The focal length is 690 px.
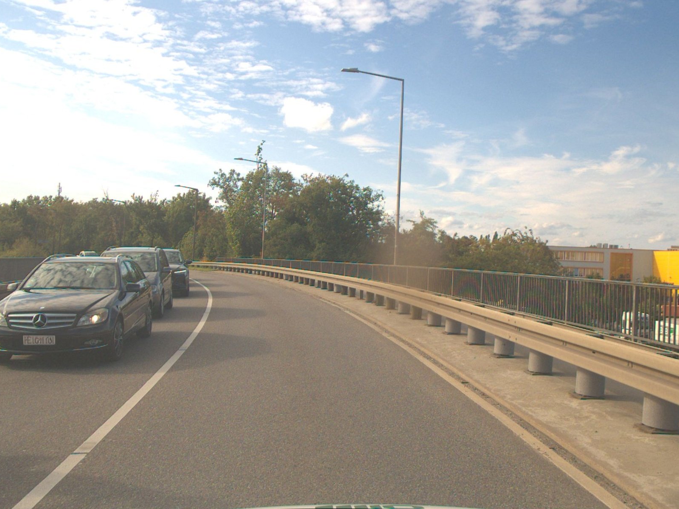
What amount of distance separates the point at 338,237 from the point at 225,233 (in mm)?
17566

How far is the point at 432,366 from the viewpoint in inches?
367

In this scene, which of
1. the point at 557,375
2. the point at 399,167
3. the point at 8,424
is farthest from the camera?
the point at 399,167

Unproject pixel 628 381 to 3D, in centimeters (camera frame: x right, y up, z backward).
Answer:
(238, -100, -569)

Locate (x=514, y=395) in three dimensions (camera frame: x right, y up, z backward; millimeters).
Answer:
(1823, -1397, -7161)

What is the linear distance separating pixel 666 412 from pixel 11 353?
24.9 ft

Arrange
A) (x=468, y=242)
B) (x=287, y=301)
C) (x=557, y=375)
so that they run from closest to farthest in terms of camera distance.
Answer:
1. (x=557, y=375)
2. (x=287, y=301)
3. (x=468, y=242)

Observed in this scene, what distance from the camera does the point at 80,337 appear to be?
9.08 m

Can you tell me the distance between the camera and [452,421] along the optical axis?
6.36 metres

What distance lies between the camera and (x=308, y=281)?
3182 centimetres

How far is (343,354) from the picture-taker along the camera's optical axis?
1041 cm

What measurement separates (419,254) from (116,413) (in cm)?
5990

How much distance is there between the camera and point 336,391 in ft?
24.9

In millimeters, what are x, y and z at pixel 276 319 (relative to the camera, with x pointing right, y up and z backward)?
(-1429, -1414, -15569)

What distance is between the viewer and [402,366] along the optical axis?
9341 mm

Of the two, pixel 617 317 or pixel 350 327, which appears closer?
pixel 617 317

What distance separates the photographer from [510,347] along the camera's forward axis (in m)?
9.55

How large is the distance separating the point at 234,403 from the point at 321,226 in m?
49.6

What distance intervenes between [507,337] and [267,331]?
230 inches

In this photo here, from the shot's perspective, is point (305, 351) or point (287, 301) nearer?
point (305, 351)

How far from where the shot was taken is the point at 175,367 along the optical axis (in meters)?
9.11

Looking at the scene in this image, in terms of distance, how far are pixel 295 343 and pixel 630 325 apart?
5.65 m

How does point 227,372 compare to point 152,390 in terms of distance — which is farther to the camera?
point 227,372
